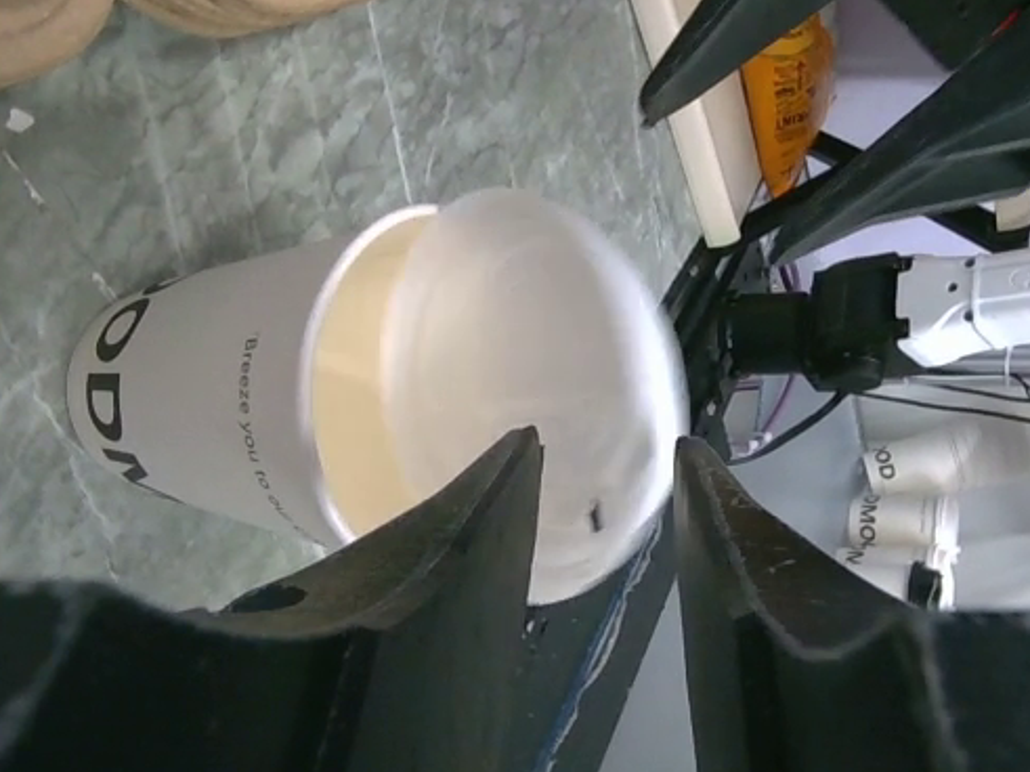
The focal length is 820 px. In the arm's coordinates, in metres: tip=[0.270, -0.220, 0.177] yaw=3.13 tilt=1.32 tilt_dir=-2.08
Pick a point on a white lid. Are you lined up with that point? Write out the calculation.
White lid: at (529, 326)
Where the gripper would land if it went straight down: (367, 449)
Error right in the picture: about 0.008 m
Error up in the picture: about 0.026 m
Picture right, in the arm's axes = (cos(yaw), sin(yaw)) = (cos(3.13), sin(3.13)) = (-1.000, 0.012)
Picture up, in the arm's axes = (-sin(yaw), cos(yaw)) = (-0.012, -1.000)
Move = error right * picture right + error up * picture up = 0.008 * (-1.000, 0.012) + 0.026 * (-0.012, -1.000) = (-0.008, -0.026) m
Goal = tip + move = (0.270, -0.220) + (-0.008, -0.026) = (0.262, -0.246) m
Length of the move = sqrt((-0.008)^2 + (-0.026)^2) = 0.027 m
Lined up (within 0.02 m)? 0.027 >= 0.02, so no
